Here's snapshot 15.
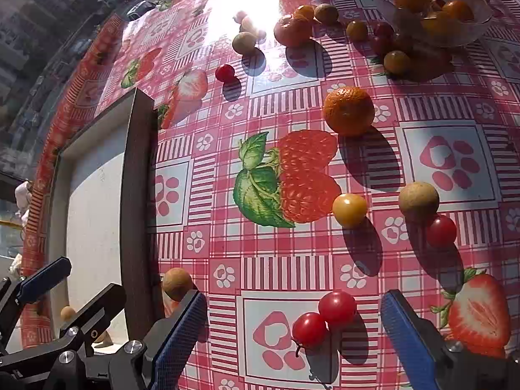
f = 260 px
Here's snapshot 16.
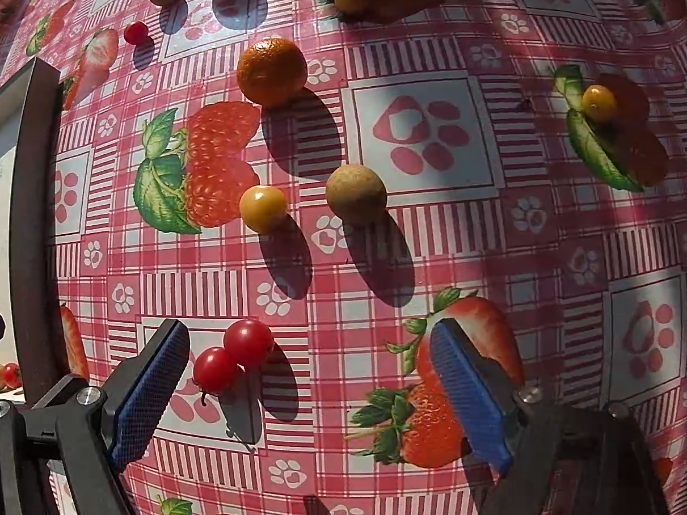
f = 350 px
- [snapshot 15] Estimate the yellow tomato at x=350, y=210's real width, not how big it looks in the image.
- Approximately 23 mm.
